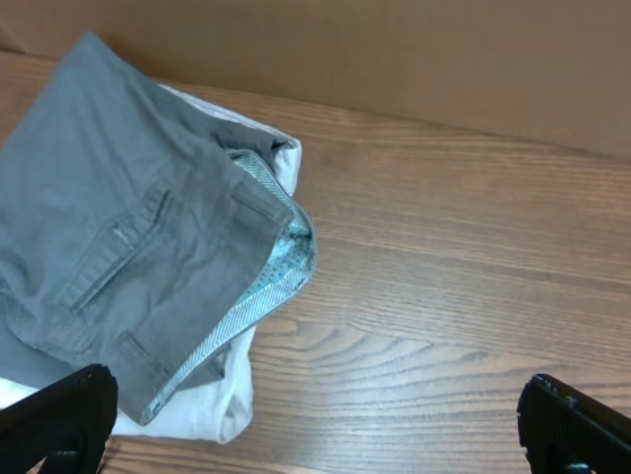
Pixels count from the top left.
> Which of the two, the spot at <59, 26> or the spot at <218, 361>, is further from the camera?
The spot at <59, 26>.
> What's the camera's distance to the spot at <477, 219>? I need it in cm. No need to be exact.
Approx. 46 cm.
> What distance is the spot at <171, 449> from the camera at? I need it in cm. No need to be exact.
Approx. 36 cm.
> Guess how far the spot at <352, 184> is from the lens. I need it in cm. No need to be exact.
Approx. 47 cm.
